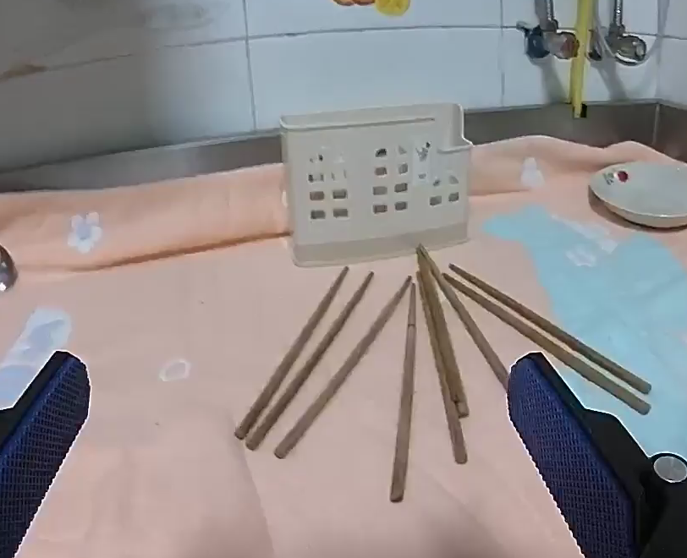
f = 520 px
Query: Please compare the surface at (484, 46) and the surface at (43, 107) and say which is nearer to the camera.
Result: the surface at (43, 107)
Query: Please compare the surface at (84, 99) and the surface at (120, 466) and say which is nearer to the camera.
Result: the surface at (120, 466)
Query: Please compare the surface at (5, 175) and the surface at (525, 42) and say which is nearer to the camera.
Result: the surface at (5, 175)
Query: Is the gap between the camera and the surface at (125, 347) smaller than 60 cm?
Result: yes
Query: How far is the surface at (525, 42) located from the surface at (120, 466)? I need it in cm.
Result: 66.4 cm
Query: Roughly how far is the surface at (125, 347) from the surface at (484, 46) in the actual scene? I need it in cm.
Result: 54.7 cm
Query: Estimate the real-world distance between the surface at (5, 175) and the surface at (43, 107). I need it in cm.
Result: 9.0 cm
